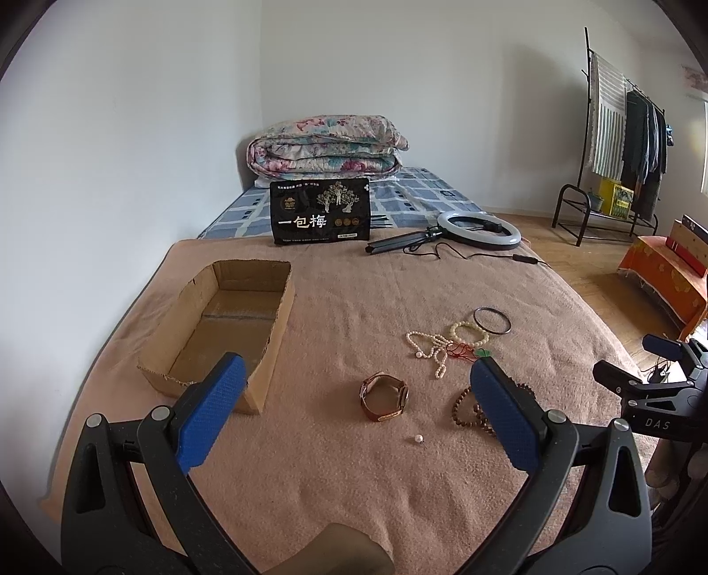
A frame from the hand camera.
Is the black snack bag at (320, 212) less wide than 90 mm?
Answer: No
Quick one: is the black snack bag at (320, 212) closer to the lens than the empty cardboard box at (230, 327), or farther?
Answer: Farther
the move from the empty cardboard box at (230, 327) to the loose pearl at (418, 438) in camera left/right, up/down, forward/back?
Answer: Right by 266 mm; down by 95 mm; back by 143 mm
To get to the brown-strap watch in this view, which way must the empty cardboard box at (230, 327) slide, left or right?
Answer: Right
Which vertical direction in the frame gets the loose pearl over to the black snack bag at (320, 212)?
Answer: Up
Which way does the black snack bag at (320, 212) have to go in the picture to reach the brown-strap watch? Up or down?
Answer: Down
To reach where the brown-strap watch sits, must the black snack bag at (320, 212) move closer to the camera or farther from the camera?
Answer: Closer
